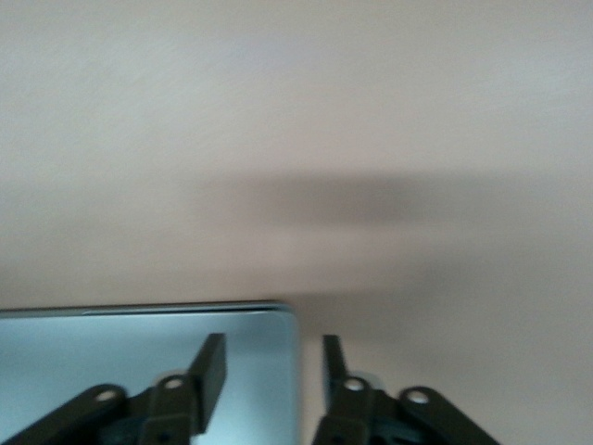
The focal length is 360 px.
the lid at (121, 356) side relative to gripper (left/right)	left
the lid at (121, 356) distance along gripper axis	0.056 m
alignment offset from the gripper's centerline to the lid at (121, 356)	left by 0.099 m; down by 0.029 m
